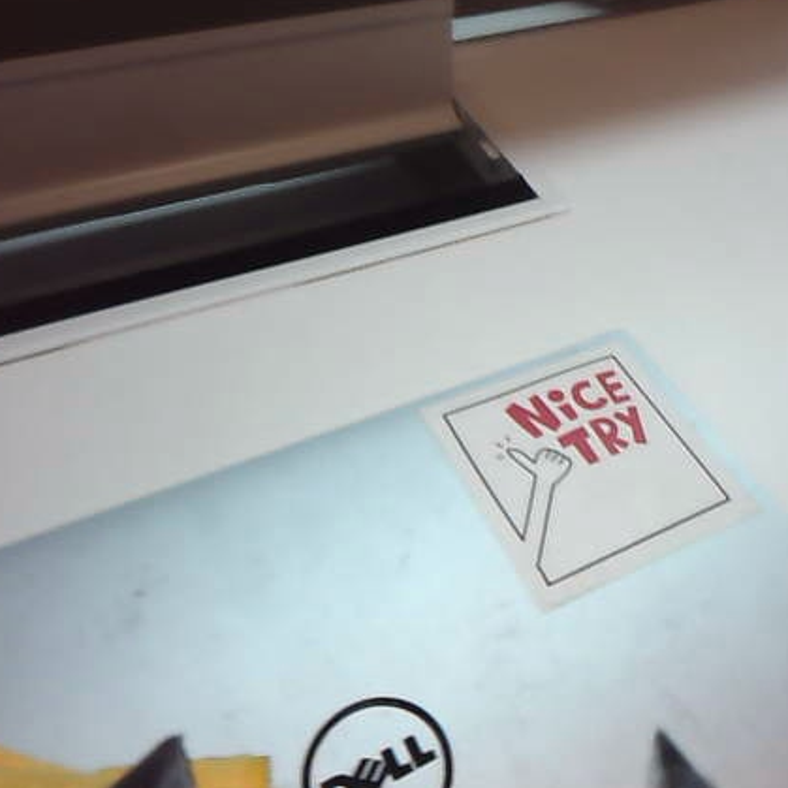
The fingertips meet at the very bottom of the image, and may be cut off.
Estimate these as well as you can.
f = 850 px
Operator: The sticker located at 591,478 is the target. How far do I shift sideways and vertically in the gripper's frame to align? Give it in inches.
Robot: Right 1.5 inches, down 3.2 inches.
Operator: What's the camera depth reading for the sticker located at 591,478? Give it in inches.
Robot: About 11.7 inches.
